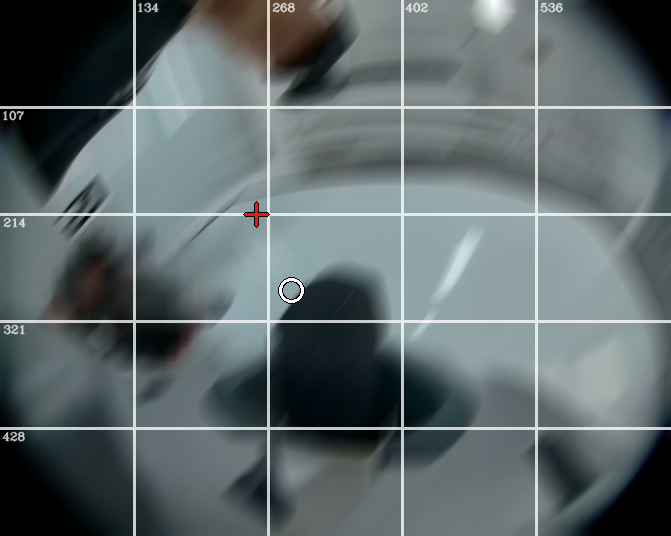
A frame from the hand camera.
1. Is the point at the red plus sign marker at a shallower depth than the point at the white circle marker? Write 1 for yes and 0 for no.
0
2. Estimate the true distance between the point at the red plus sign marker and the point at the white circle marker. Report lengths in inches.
Roughly 11.1 in.
